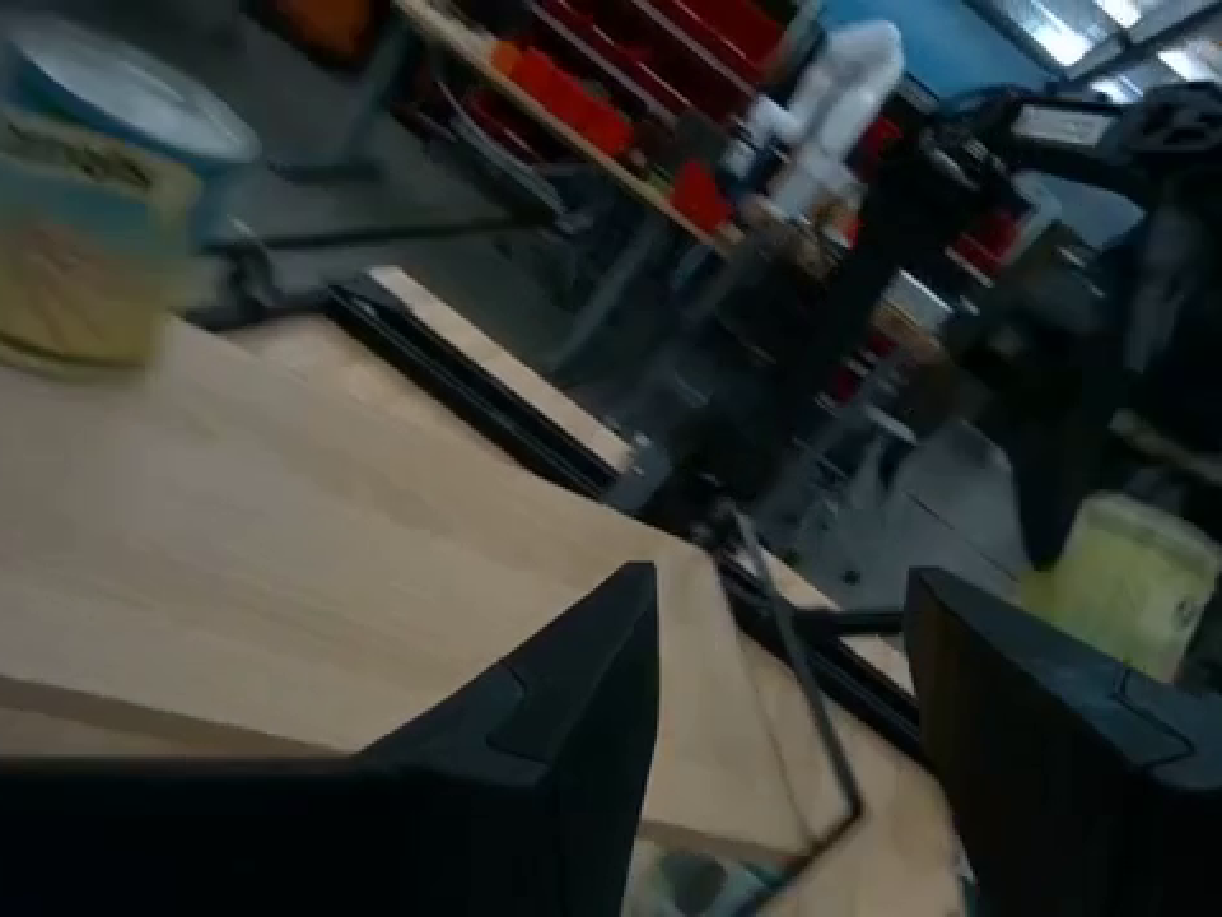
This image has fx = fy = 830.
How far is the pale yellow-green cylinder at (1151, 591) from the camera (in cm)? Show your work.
Physical size: about 5.6 cm
Opposite edges: (1067, 545), (1199, 617)
Size in pixels = sqrt((1199 - 1067)^2 + (617 - 545)^2) = 150 px
Distance from the camera = focal length * physical size / size in pixels = 830 * 5.6 / 150 = 31.0 cm
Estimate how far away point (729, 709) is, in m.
0.390
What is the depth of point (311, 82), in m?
4.181
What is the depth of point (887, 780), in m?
0.719
